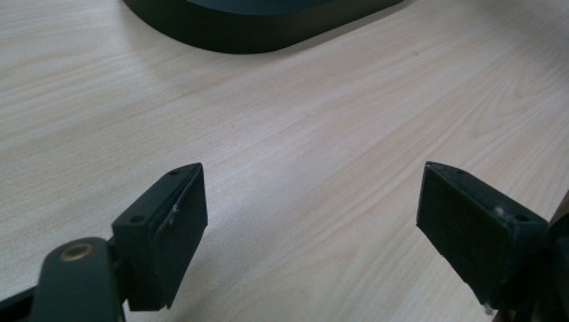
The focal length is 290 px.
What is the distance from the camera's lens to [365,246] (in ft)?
0.49

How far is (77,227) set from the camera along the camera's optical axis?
12.0 cm

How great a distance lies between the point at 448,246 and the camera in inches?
3.31

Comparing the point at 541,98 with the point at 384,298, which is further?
the point at 541,98

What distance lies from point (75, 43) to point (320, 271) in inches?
7.01

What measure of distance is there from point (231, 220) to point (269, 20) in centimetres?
11.7

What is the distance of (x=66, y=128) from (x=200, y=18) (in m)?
0.09

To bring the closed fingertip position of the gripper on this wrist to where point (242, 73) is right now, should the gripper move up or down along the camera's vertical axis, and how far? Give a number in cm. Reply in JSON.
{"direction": "up", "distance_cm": 6.2}

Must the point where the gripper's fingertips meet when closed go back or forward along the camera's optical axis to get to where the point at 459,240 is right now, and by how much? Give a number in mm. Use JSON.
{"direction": "back", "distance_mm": 34}

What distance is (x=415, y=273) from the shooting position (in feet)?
0.49

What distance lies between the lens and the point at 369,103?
0.652ft

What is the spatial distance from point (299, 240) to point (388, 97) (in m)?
0.12

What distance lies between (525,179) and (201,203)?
22.5 centimetres

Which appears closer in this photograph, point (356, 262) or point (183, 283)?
point (183, 283)

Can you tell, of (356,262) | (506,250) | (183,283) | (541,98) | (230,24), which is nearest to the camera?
(506,250)

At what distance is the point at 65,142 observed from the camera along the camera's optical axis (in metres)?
0.13

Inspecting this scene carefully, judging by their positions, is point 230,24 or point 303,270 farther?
point 230,24

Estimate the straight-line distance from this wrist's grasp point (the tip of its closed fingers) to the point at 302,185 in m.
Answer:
0.04

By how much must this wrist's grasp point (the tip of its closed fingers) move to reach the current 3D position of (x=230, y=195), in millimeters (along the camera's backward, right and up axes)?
(-30, -36, -9)

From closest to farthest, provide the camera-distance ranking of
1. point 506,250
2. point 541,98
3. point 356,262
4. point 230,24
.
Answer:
point 506,250
point 356,262
point 230,24
point 541,98

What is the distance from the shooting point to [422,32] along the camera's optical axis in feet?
0.85

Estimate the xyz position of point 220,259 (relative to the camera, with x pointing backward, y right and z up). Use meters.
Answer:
(-0.129, -0.028, -0.044)

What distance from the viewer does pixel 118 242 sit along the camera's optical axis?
63mm

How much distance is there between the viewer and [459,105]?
0.735ft

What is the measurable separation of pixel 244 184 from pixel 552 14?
1.474 ft

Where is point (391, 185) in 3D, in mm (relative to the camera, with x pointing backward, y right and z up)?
(-171, 63, -14)

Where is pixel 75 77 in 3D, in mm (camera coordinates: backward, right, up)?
(-151, -109, 44)
